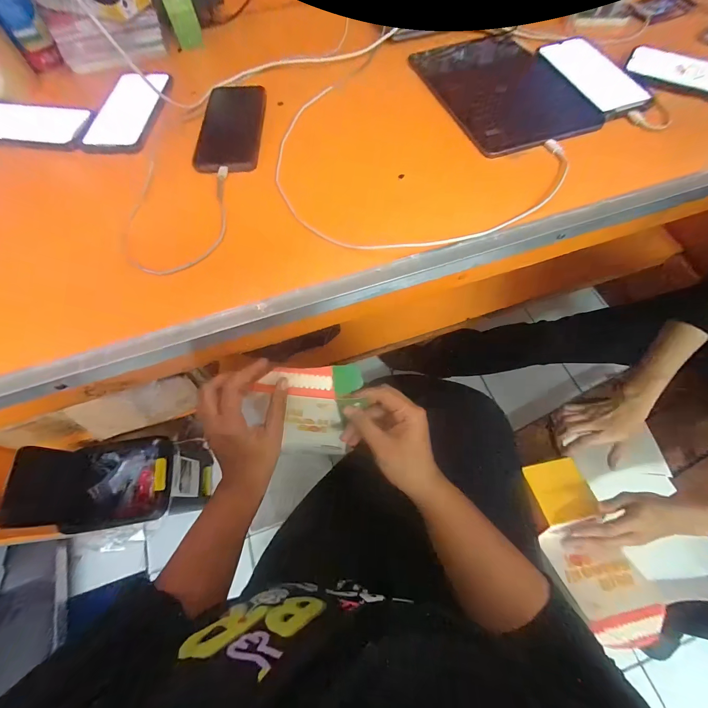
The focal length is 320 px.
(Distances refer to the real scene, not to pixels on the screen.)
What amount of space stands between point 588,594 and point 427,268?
0.503 meters

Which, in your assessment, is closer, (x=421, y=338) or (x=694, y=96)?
(x=694, y=96)

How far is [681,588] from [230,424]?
791 millimetres

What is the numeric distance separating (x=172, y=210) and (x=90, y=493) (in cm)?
71.0

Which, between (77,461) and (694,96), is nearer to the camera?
(694,96)

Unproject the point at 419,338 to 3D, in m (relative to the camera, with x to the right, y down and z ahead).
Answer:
(0.189, -0.046, 0.913)

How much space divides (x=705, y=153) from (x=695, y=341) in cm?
27.3

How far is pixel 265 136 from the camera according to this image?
430mm

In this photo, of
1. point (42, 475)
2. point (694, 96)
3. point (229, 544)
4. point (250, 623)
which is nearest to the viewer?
point (250, 623)

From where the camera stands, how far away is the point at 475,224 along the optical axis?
0.385 meters

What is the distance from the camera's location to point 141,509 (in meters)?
0.802

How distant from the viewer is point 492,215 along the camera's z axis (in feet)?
1.240

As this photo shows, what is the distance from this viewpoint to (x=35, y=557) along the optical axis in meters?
0.908

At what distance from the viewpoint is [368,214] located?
1.367 ft

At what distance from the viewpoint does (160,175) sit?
470mm

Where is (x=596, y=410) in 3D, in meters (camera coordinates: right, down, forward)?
(0.416, 0.098, 0.545)

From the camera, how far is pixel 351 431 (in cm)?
36.4

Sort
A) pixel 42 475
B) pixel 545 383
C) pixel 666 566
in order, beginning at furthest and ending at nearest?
pixel 545 383 > pixel 42 475 > pixel 666 566

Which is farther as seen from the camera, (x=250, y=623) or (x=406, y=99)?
(x=406, y=99)

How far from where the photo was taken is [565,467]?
527 mm

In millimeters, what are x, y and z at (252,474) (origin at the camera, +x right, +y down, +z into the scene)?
(-105, 124, 328)

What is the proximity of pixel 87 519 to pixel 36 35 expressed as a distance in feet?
3.089

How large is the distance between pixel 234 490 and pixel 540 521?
46.4 cm
